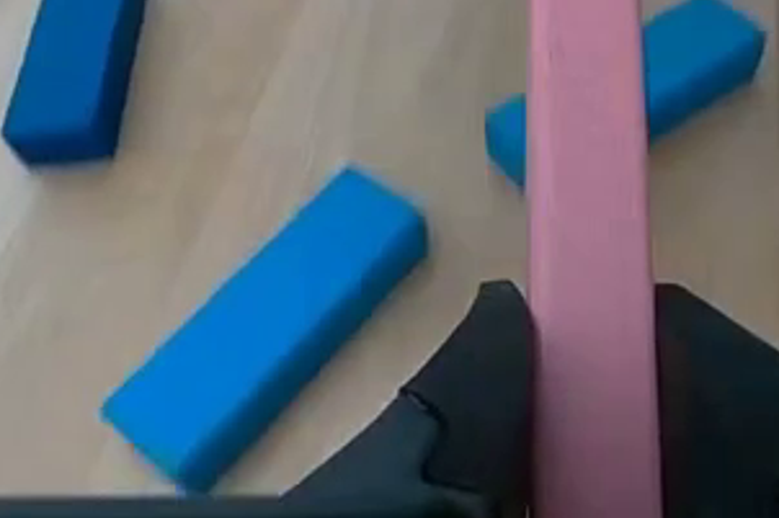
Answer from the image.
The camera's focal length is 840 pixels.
After a horizontal mirror of the image, is the pink bar found to the right or left of the blue block seen at <202, 400>?
Answer: left
Swinging the camera left or right would put the pink bar closer to the centre of view. Which is it?
Answer: right
Moving at the same steady speed straight from the camera, which could the gripper reach last, the pink bar or the blue block seen at <202, 400>?
Answer: the blue block
If the camera may only move in a straight line, which of the blue block seen at <202, 400> or the pink bar is the shorter trip to bump?
Answer: the pink bar
